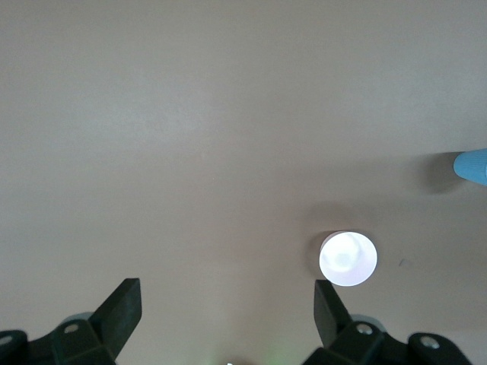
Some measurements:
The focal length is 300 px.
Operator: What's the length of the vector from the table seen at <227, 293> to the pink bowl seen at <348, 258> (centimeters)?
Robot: Roughly 28.3 cm.
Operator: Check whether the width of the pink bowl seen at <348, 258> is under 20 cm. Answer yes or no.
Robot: Yes.
